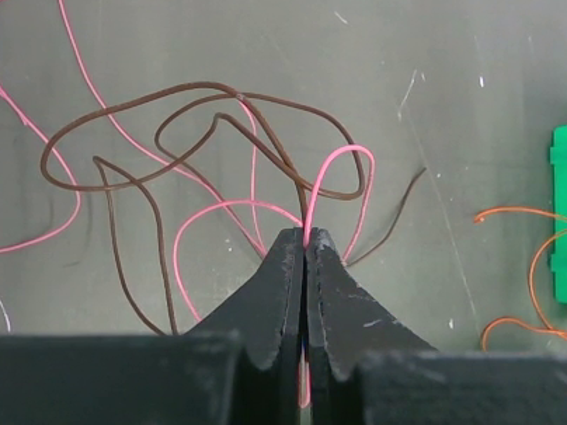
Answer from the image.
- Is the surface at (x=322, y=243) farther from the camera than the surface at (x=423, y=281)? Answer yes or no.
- no
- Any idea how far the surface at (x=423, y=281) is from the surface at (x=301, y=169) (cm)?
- 12.3cm
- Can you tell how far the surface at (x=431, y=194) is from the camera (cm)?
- 38.9cm
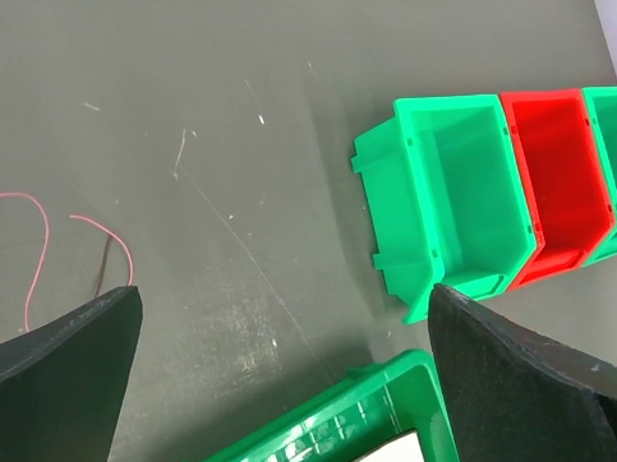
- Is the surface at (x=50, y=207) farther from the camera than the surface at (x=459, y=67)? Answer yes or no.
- no
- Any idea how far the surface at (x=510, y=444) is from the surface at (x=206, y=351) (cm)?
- 30.2cm
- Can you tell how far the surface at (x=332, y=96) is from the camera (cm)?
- 46.4cm
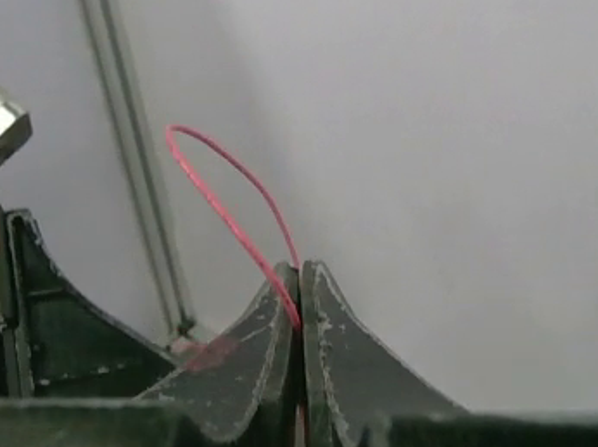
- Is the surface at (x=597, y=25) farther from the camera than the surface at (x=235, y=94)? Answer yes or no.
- no
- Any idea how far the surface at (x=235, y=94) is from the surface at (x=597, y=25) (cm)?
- 34.2cm
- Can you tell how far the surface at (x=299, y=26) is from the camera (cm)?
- 52.4cm
